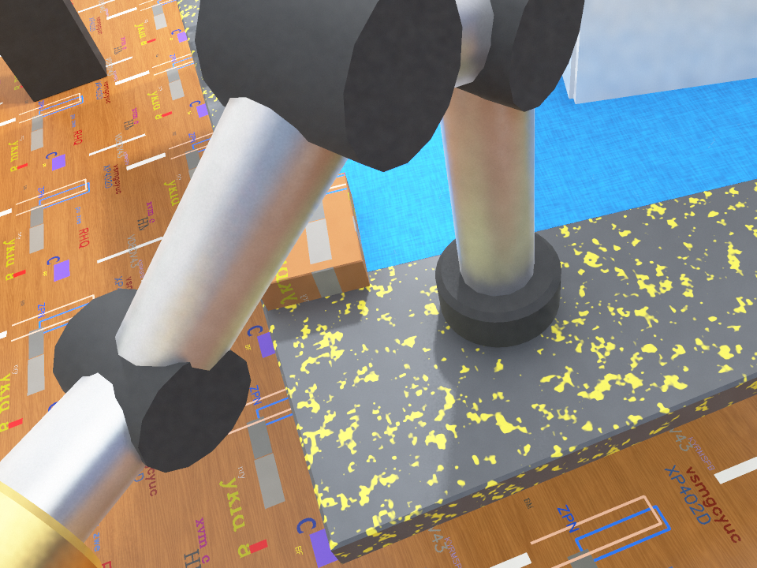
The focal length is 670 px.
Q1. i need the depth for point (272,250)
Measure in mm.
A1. 234

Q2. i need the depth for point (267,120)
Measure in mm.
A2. 203

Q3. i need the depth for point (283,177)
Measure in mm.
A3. 213

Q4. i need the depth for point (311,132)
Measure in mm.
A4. 198

